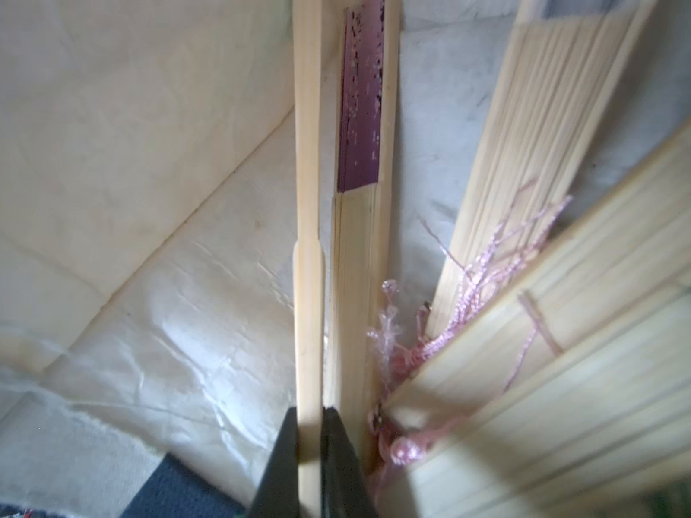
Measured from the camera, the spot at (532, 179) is 9.4 cm away.
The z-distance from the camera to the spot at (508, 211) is 9.7 cm.
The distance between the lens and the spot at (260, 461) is 13.8 cm.
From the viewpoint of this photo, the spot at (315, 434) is 8.2 cm away.
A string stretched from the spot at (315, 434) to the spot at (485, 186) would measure 9.0 cm.
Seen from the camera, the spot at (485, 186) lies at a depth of 10.0 cm.
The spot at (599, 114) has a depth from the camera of 8.4 cm.
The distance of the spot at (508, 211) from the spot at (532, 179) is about 1.0 cm.
